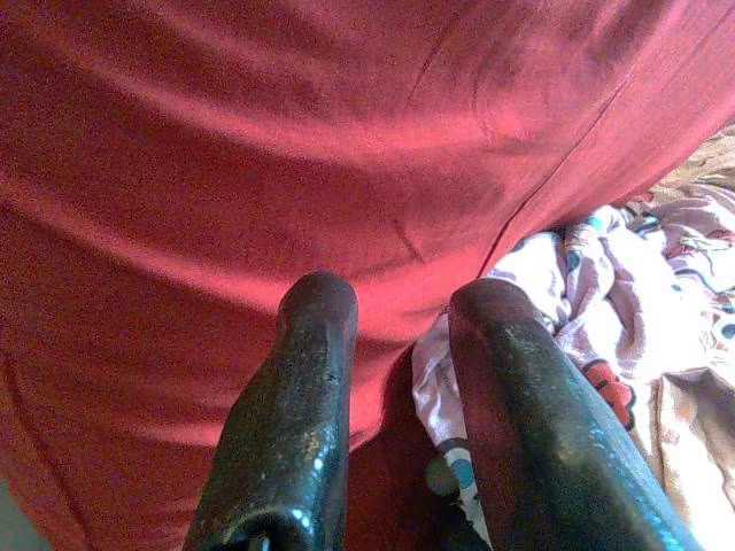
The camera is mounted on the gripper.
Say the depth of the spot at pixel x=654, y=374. 37.3 centimeters or so.
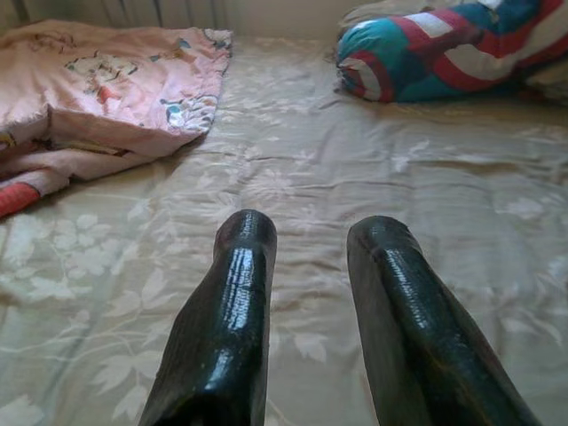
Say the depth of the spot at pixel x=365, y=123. 78.6 centimeters or so.
